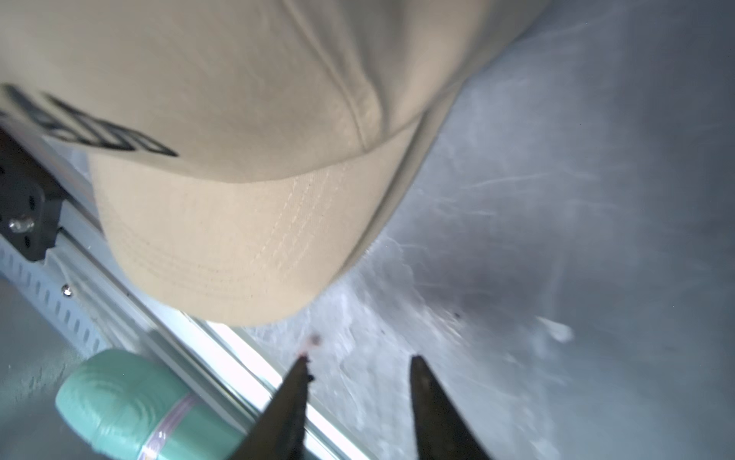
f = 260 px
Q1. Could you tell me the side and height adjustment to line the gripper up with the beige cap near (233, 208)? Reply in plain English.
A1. The offset is 0.064 m to the left and 0.037 m up.

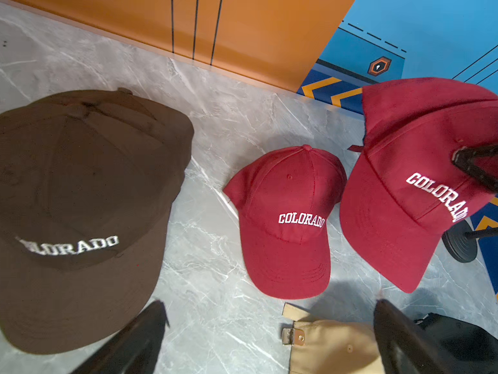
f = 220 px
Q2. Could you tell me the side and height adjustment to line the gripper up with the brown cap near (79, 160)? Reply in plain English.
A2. The offset is 0.161 m to the left and 0.027 m up.

